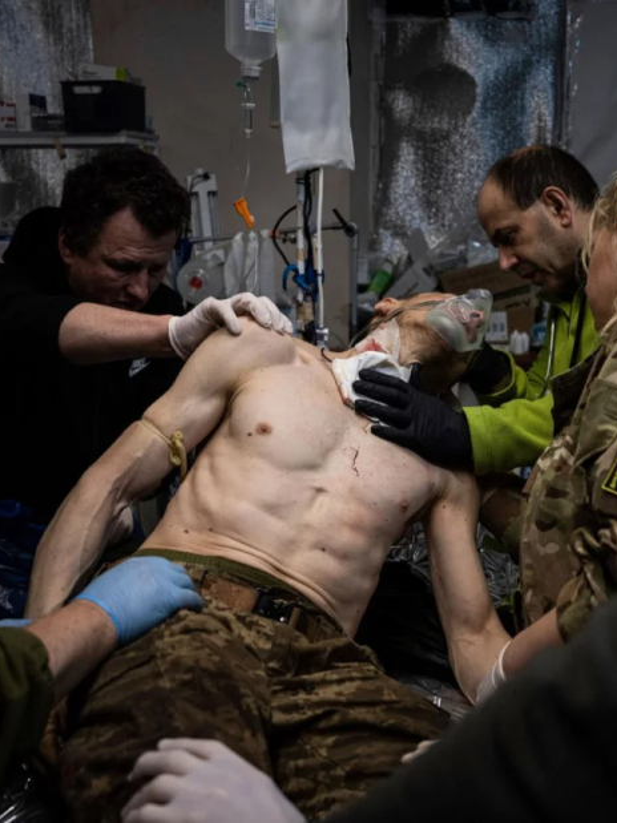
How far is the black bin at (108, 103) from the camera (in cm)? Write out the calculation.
Endpoints: (62, 107), (145, 107)
True size ≈ 37.0 cm
Size in the image = 145 - 62 = 83 px
Focal length ≈ 890 px
Distance from the camera = focal length * true size / size in the image = 890 * 37.0 / 83 = 396.7 cm
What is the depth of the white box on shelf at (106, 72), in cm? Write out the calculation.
Endpoints: (78, 72), (128, 73)
True size ≈ 22.5 cm
Size in the image = sqrt((128 - 78)^2 + (73 - 72)^2) = 50 px
Distance from the camera = focal length * true size / size in the image = 890 * 22.5 / 50 = 400.5 cm
